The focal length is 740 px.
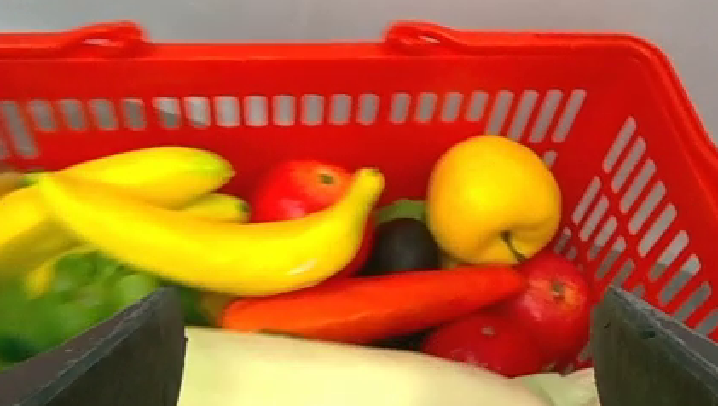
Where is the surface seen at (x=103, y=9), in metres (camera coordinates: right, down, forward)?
(-0.222, -0.168, 0.656)

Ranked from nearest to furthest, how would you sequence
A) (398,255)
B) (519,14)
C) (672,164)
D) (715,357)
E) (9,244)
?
(715,357) → (9,244) → (672,164) → (398,255) → (519,14)

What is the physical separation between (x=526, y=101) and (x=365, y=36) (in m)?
0.186

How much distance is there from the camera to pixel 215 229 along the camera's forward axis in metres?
0.368

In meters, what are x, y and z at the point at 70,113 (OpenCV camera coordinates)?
(-0.152, -0.047, 0.400)

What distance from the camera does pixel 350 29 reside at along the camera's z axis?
58.5 cm

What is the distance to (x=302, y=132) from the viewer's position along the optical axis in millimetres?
426

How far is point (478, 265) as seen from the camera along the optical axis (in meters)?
0.426

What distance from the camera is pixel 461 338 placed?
0.394 meters

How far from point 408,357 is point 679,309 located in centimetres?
16.4

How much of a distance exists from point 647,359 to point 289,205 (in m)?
0.300

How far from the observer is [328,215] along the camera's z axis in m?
0.364

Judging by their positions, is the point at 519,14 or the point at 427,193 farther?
the point at 519,14

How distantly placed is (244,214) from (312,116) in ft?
0.235

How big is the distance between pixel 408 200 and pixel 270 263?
138 millimetres

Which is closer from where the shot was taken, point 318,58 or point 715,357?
point 715,357

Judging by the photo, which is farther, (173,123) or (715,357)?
(173,123)

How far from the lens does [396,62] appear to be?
15.71 inches

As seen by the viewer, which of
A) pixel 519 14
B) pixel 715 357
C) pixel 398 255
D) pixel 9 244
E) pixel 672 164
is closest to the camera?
pixel 715 357

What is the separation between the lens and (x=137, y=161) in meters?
0.381

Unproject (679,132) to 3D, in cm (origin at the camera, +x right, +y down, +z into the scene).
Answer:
(17.0, -3.7, 38.2)

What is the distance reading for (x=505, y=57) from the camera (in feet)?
1.335

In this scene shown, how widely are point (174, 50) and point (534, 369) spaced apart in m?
0.257
